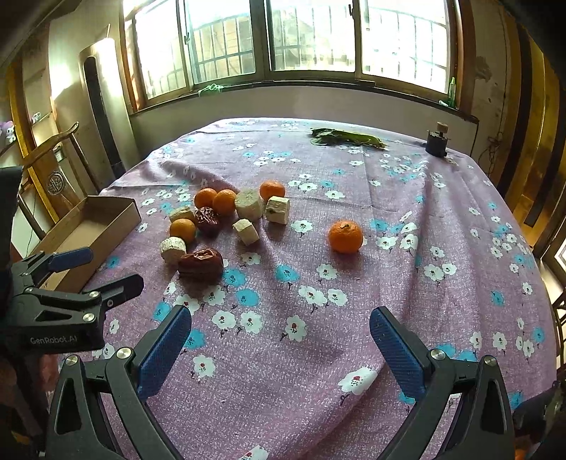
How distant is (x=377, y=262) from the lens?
209 mm

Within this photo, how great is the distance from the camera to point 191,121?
140.1 cm

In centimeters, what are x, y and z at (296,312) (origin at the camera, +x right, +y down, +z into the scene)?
(1.4, 5.7, 17.5)

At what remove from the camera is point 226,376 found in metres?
0.143

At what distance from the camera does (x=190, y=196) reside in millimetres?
336

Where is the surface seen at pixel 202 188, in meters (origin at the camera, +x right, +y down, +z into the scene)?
(-0.132, -0.096, 0.347)

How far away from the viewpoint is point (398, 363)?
72 mm

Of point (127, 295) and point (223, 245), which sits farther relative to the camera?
point (223, 245)

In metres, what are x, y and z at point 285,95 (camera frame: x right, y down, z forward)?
(0.033, -0.901, 1.096)

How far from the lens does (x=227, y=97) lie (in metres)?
1.199

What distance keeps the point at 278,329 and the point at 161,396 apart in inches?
4.70

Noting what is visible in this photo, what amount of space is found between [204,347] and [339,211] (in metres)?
0.221

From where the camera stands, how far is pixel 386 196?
0.298 meters

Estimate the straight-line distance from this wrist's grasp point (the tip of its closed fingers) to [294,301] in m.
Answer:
0.053

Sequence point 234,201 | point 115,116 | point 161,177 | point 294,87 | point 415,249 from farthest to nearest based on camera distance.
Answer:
point 115,116
point 294,87
point 161,177
point 234,201
point 415,249

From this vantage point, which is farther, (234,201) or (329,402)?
(234,201)

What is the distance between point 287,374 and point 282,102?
139.0 cm

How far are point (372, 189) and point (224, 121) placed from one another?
636mm

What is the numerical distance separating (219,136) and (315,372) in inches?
24.89

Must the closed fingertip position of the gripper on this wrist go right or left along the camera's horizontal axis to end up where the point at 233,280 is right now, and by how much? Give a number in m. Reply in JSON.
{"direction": "left", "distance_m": 0.047}

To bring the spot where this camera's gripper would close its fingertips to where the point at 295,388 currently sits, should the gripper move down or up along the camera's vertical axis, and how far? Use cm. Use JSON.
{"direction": "down", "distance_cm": 7.0}

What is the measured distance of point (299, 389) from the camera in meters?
0.133

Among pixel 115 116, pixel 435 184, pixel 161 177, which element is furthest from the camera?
pixel 115 116

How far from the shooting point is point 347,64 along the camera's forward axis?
3.177ft

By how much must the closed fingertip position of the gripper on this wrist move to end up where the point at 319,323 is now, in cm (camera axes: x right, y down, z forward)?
(3.1, 2.8, 3.9)

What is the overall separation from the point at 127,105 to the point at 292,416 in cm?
239.6
